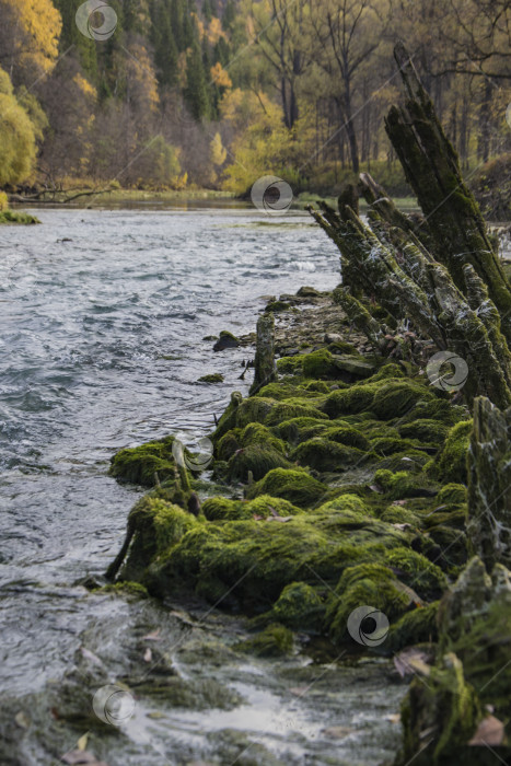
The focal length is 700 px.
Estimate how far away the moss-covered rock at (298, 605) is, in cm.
344.3
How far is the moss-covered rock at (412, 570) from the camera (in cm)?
354.7
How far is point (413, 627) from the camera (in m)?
3.145
